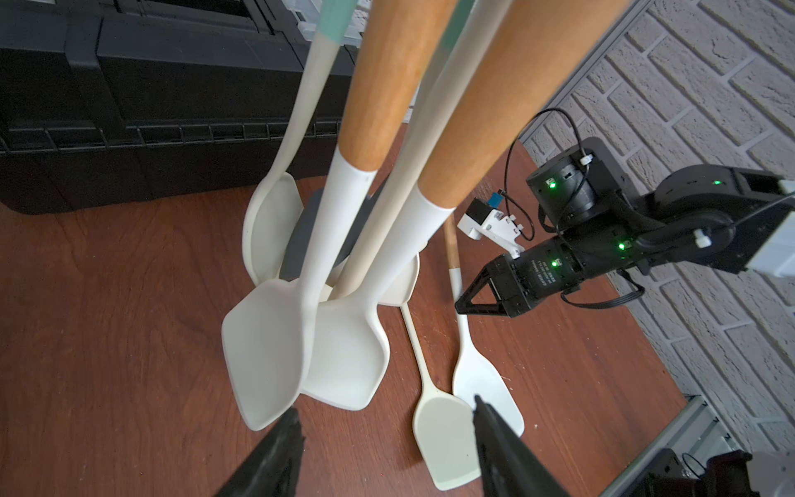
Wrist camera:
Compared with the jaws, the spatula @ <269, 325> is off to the left.
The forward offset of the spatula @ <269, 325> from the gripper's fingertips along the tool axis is 103 mm.
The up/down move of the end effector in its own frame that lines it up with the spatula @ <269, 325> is 50 mm down.
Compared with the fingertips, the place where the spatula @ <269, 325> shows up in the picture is higher.
